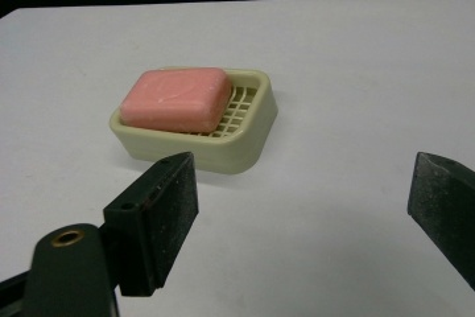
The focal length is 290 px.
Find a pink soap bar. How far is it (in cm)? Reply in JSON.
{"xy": [177, 98], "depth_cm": 21.3}
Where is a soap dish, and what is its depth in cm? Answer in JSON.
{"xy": [226, 148], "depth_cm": 19.6}
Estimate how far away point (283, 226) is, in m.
0.184
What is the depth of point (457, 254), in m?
0.079
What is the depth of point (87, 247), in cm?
5.9
